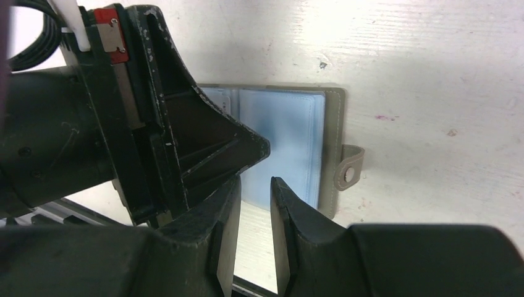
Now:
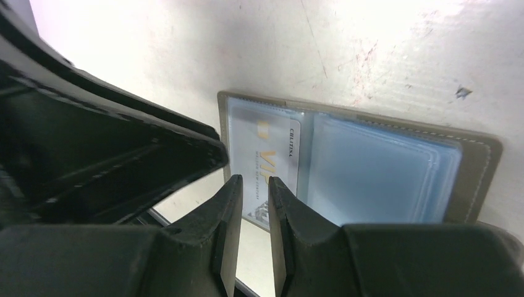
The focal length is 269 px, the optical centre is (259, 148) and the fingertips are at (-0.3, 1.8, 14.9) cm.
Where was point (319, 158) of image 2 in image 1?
[245, 120]
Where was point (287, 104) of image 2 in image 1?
[219, 86]
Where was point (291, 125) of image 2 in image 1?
[223, 99]
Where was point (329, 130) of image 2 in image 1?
[250, 97]
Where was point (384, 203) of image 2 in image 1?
[289, 141]
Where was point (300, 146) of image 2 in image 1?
[230, 114]
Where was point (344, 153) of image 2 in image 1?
[261, 112]
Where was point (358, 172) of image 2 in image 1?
[271, 123]
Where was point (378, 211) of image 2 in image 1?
[287, 149]
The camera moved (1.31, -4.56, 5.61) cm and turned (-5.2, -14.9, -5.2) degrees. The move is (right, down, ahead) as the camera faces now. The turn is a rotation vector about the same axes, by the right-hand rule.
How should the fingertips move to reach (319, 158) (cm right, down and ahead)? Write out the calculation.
Same point in image 1: (245, 120)
Lens distortion: small
With the camera's turn undone = (245, 120) rotated by (5.2, 14.9, 5.2) degrees = (320, 96)
Shift in y = 96 − 158 = -62 px
Pixels from centre = 96 − 148 = -52 px
Depth = (focal length × move down − pixels from centre × move ahead) / shift = (269 × (-4.56) − (-52) × 5.61) / (-62) = (-1226.64 − (-291.72)) / (-62) = -934.92 / (-62) = 15.1 cm
Right of the camera = (x − centre x) × depth / focal length = (319 − 259) × 15.1 / 269 = 3.4 cm
Down from the camera = (y − centre y) × depth / focal length = (158 − 148) × 15.1 / 269 = 0.6 cm
From the fingertips = (right, down, depth) − fingertips = (3.4, 0.6, 15.1) − (-0.3, 1.8, 14.9) = (3.7, -1.2, 0.2) cm
Between the fingers? maybe
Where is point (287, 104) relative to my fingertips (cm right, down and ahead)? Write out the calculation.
Same point in image 1: (219, 86)
Lens distortion: small
With the camera's turn undone = (219, 86) rotated by (5.2, 14.9, 5.2) degrees = (296, 59)
Shift in y = 59 − 104 = -45 px
Pixels from centre = 59 − 148 = -89 px
Depth = (focal length × move down − pixels from centre × move ahead) / shift = (269 × (-4.56) − (-89) × 5.61) / (-45) = (-1226.64 − (-499.29)) / (-45) = -727.35 / (-45) = 16.2 cm
Right of the camera = (x − centre x) × depth / focal length = (287 − 259) × 16.2 / 269 = 1.7 cm
Down from the camera = (y − centre y) × depth / focal length = (104 − 148) × 16.2 / 269 = -2.6 cm
From the fingertips = (right, down, depth) − fingertips = (1.7, -2.6, 16.2) − (-0.3, 1.8, 14.9) = (2.0, -4.4, 1.3) cm
Between the fingers? no
